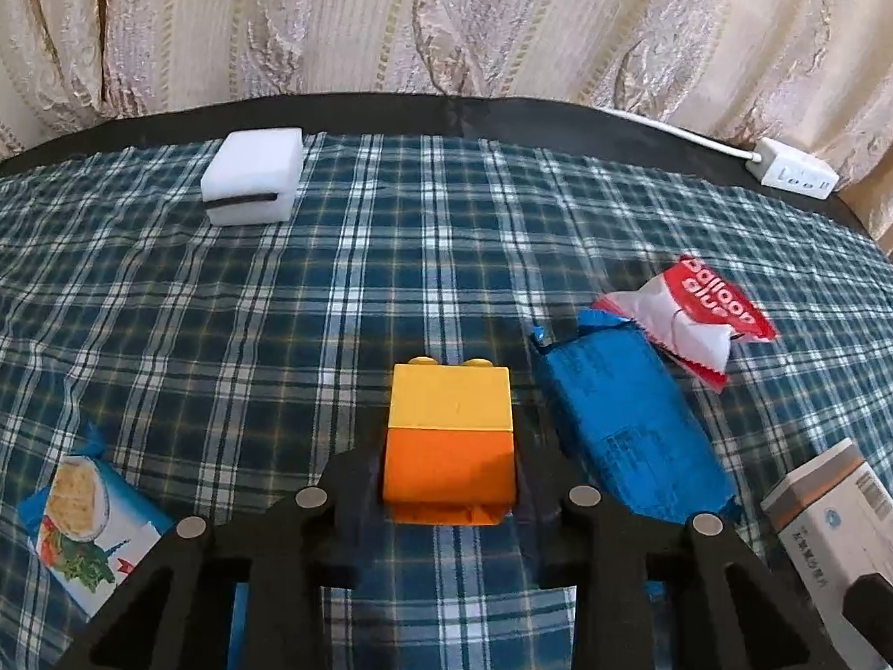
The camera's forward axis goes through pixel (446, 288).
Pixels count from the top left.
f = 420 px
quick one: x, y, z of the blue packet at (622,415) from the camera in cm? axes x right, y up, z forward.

(5.4, -3.3, 12.0)

